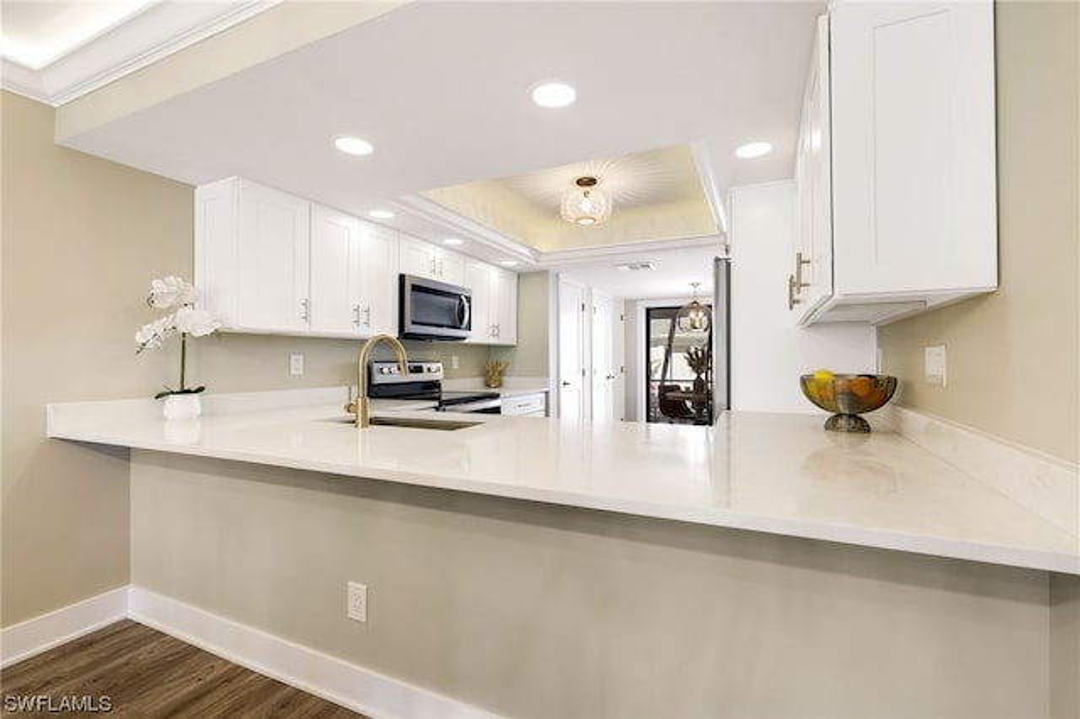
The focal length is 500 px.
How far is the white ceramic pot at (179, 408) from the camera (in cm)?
227.9
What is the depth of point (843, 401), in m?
1.789
